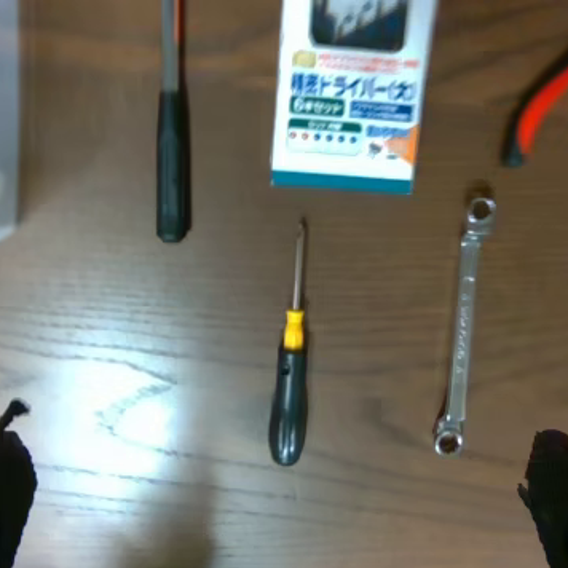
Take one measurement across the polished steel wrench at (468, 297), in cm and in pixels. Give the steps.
Real size ≈ 16.4 cm
Opposite edges: (446, 456), (482, 198)
Size in pixels = √((482 - 446)² + (456 - 198)²) = 260 px
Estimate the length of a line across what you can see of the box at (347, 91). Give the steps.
Real size ≈ 7.4 cm
Opposite edges: (278, 86), (421, 98)
Size in pixels = √((421 - 278)² + (98 - 86)²) = 144 px
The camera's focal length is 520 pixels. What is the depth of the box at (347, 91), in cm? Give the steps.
Depth = focal length · real size / size in pixels = 520 · 7.4 / 144 = 26.7 cm
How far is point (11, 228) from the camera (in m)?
0.294
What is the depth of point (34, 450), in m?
0.332
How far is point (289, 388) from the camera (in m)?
0.308
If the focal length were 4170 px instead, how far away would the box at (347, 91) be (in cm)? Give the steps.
Depth = focal length · real size / size in pixels = 4170 · 7.4 / 144 = 214.3 cm
